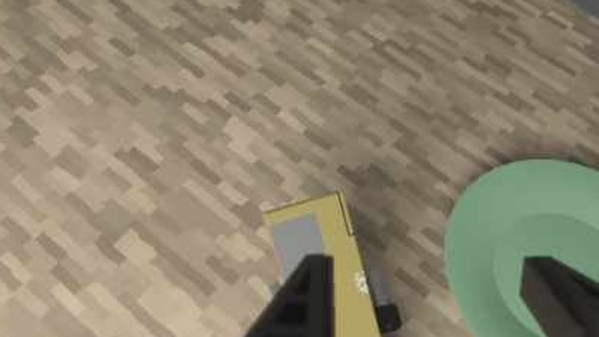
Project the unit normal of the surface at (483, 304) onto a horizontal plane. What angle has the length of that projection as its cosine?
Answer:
around 70°
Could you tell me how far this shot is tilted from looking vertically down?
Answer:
around 33°
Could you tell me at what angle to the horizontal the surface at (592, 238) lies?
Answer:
around 0°
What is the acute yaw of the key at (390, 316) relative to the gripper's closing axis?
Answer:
around 78°
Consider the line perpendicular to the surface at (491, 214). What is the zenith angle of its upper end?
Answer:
around 21°
